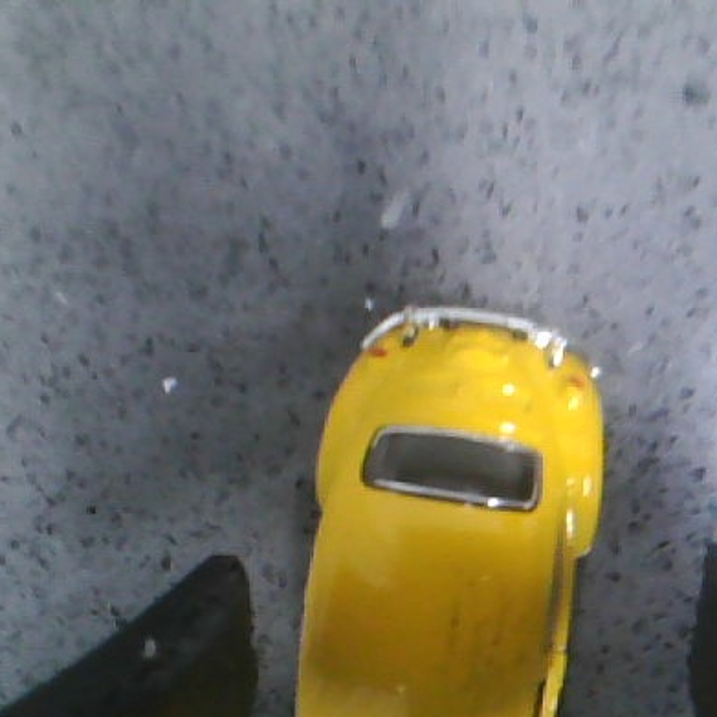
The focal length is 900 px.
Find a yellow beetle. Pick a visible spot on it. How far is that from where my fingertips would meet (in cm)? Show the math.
Where the fingertips would meet: at (462, 660), depth ≈ 11.6 cm
Yellow beetle: at (461, 441), depth ≈ 12.7 cm
Ahead = object depth − fingertip depth = 12.7 − 11.6 = 1.1 cm
Right of the fingertips ≈ 0.0 cm
Down from the fingertips ≈ -2.8 cm
Straight-line distance = √(ahead² + right² + down²) = √(1.1² + 0.0² + (-2.8)²) = 3.0 cm
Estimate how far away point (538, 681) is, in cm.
12.4
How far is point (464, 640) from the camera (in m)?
0.12
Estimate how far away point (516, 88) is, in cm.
15.4
